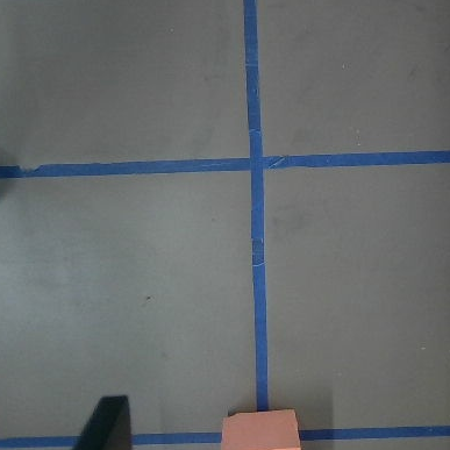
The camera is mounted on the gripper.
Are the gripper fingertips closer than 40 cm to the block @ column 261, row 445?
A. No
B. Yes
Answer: B
